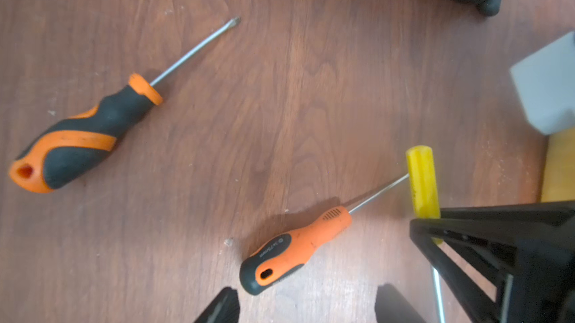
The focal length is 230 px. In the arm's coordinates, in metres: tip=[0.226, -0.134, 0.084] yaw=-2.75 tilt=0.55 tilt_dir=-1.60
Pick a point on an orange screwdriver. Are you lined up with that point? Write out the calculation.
Orange screwdriver: at (284, 254)
Spot straight below the gripper: (290, 252)
Error right in the image ~ -0.004 m
Error up in the image ~ -0.001 m
Image right, in the arm's axes = (cos(yaw), sin(yaw)) = (cos(-2.75), sin(-2.75)) = (-0.924, -0.382)
Image up, in the arm's axes = (-sin(yaw), cos(yaw)) = (0.382, -0.924)
Move = error right * image right + error up * image up = -0.004 * (-0.924, -0.382) + (-0.001) * (0.382, -0.924) = (0.003, 0.002) m
Goal = tip + move = (0.226, -0.134) + (0.003, 0.002) = (0.229, -0.132) m
Distance to move = sqrt(0.003**2 + 0.002**2) = 0.004 m
Lined up (within 0.02 m)? 0.004 < 0.02, so yes
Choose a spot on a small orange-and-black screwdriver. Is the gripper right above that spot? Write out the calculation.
Small orange-and-black screwdriver: at (76, 144)
Spot straight below the gripper: (290, 252)
Error right in the image ~ -0.116 m
Error up in the image ~ 0.063 m
Image right, in the arm's axes = (cos(yaw), sin(yaw)) = (cos(-2.75), sin(-2.75)) = (-0.924, -0.382)
Image up, in the arm's axes = (-sin(yaw), cos(yaw)) = (0.382, -0.924)
Move = error right * image right + error up * image up = -0.116 * (-0.924, -0.382) + 0.063 * (0.382, -0.924) = (0.131, -0.014) m
Goal = tip + move = (0.226, -0.134) + (0.131, -0.014) = (0.357, -0.148) m
Distance to move = sqrt(0.131**2 + (-0.014)**2) = 0.132 m
Lined up (within 0.02 m)? 0.132 >= 0.02, so no
